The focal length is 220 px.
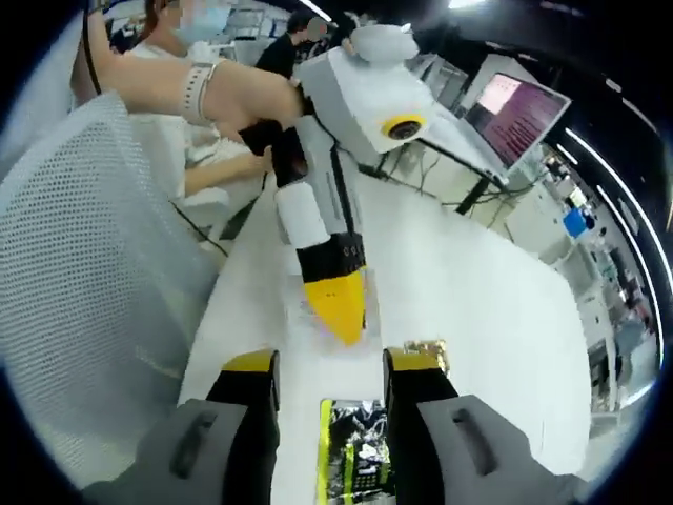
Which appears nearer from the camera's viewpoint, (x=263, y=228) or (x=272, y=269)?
(x=272, y=269)

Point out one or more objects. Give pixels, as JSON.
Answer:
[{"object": "clear sachet", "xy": [299, 324]}]

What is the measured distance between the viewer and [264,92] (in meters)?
0.107

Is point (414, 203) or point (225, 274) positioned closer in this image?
point (225, 274)

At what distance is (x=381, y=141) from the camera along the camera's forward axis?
13.0cm

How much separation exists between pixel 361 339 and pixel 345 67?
0.500 ft

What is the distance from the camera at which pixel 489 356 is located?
0.242 m

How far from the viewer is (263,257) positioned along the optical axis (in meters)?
0.243

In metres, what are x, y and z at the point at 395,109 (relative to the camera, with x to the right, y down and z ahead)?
(0.034, -0.077, 0.098)

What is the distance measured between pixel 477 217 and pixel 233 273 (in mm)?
2521

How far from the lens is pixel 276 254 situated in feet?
0.818

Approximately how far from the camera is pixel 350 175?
15.6 cm

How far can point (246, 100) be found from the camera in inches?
4.50

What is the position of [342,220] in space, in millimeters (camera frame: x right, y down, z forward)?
(5, -17, 115)

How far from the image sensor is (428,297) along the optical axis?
0.275 meters

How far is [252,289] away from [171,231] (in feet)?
0.328

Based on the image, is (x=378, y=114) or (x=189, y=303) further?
(x=189, y=303)

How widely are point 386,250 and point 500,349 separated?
0.819 ft
